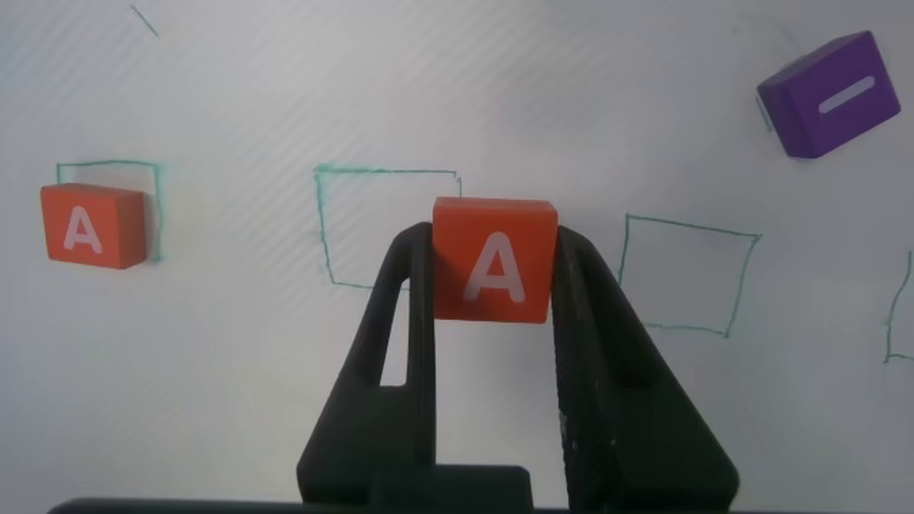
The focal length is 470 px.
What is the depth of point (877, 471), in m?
0.207
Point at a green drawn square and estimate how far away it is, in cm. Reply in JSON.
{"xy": [144, 164], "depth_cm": 18.5}
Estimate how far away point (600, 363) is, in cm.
8.2
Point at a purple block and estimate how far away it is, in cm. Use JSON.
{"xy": [830, 99], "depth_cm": 15.1}
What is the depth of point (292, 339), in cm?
20.3
